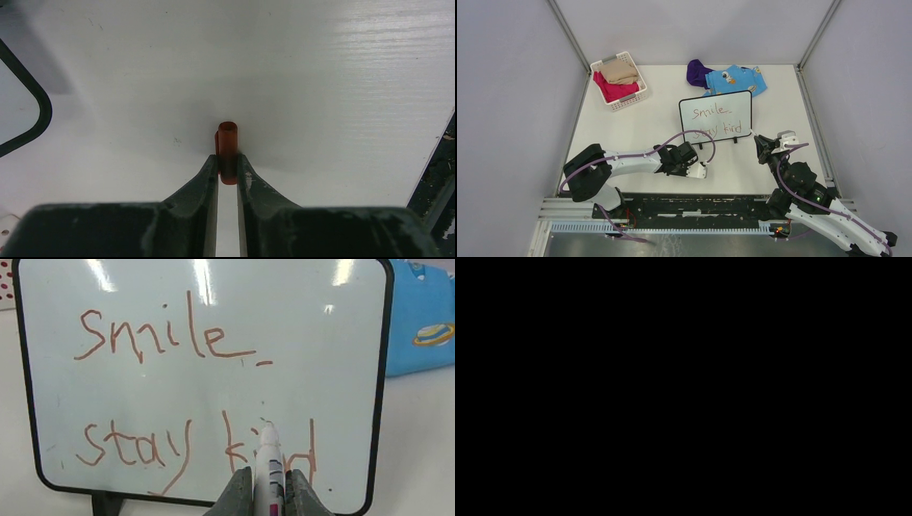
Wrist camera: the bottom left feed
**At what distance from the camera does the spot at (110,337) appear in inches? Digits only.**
14.7

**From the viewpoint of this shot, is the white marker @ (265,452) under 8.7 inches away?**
Yes.

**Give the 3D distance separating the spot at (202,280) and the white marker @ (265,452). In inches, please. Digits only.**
8.4

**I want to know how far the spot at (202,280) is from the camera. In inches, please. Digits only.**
13.6

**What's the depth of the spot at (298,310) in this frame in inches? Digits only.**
13.1

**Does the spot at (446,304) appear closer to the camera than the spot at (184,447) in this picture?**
No.

